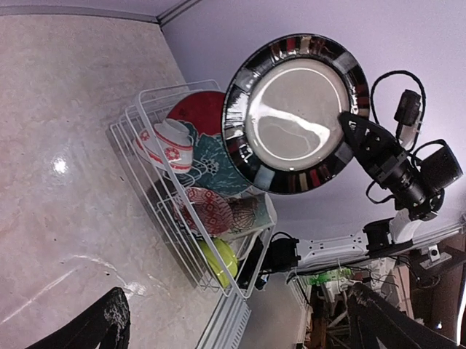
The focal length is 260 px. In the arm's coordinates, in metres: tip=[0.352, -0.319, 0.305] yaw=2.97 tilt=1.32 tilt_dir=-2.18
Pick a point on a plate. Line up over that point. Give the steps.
Plate: pixel (295, 113)
Where the gripper would land: (31, 293)
Gap right in the picture ≈ 0.141 m
Gap up in the picture ≈ 0.241 m
Picture right, in the arm's axes = (cos(yaw), sin(yaw)) = (cos(2.97), sin(2.97)) = (-0.985, 0.171)
Picture up, in the arm's axes = (-sin(yaw), cos(yaw)) = (-0.171, -0.985)
Move = gap right * picture right + gap up * picture up = 0.141 * (-0.985, 0.171) + 0.241 * (-0.171, -0.985) = (-0.180, -0.213) m
New position = tip + move = (0.352, -0.319) + (-0.180, -0.213) = (0.172, -0.532) m
Length of the move = sqrt((-0.180)^2 + (-0.213)^2) = 0.279 m
Lined up already (within 0.02 m)? 0.279 >= 0.02, so no
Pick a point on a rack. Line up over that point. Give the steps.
Rack: pixel (156, 211)
Where the gripper would land: (31, 293)
Gap right in the picture ≈ 0.191 m
Gap up in the picture ≈ 0.204 m
Picture right, in the arm's axes = (cos(yaw), sin(yaw)) = (cos(2.97), sin(2.97)) = (-0.985, 0.171)
Picture up, in the arm's axes = (-sin(yaw), cos(yaw)) = (-0.171, -0.985)
Move = gap right * picture right + gap up * picture up = 0.191 * (-0.985, 0.171) + 0.204 * (-0.171, -0.985) = (-0.223, -0.168) m
New position = tip + move = (0.352, -0.319) + (-0.223, -0.168) = (0.129, -0.487) m
Length of the move = sqrt((-0.223)^2 + (-0.168)^2) = 0.279 m
Lined up already (within 0.02 m)? 0.279 >= 0.02, so no
